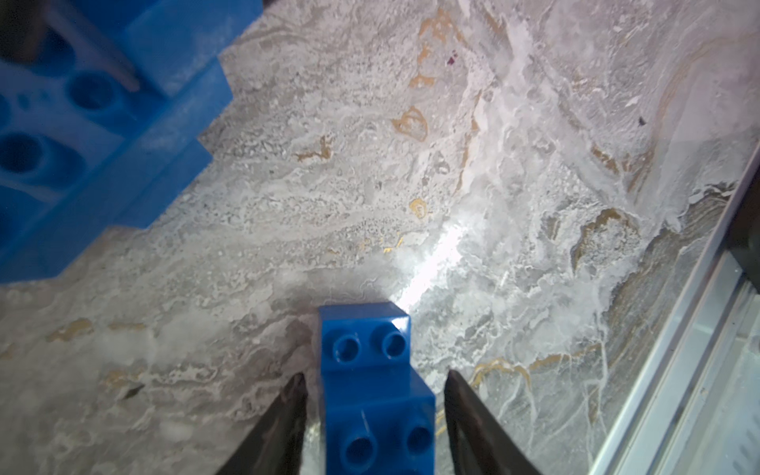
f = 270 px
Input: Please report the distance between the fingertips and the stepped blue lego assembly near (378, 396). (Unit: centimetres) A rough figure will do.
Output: Approx. 2 cm.
